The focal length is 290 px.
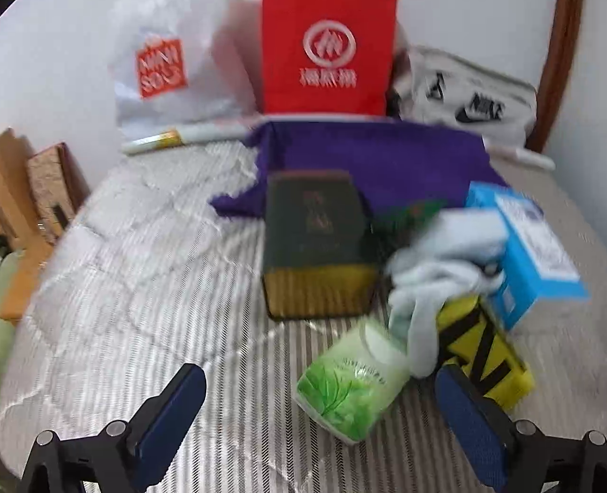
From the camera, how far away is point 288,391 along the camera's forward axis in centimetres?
19.1

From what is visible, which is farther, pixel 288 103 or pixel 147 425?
pixel 288 103

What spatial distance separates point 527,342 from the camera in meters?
0.210

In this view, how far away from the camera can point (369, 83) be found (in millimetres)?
466

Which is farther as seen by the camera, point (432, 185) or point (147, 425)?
point (432, 185)

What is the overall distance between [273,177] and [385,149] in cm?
24.4

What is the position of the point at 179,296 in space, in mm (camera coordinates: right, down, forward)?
(-114, 42, 248)

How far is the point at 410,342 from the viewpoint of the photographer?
17.1 cm

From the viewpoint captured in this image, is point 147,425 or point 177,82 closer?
point 147,425

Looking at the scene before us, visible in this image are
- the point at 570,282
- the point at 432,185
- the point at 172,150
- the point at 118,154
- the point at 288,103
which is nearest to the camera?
the point at 570,282

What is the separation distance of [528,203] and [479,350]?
0.685 ft

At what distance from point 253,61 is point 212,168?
0.249 meters

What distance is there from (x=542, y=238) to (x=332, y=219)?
0.732ft

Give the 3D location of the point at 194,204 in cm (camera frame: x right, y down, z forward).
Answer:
(-13.5, -5.5, 34.3)

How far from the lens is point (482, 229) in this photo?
21.3 cm

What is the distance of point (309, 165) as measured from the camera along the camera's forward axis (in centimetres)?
38.8

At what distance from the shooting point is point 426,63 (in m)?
0.443

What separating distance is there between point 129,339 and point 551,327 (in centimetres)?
41.1

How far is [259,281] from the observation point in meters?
0.260

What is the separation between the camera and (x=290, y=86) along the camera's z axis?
470mm

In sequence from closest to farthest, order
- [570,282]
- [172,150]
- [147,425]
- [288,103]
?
[147,425] < [570,282] < [172,150] < [288,103]

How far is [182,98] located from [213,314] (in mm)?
362

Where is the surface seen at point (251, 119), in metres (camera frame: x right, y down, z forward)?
(-0.086, -0.209, 0.441)
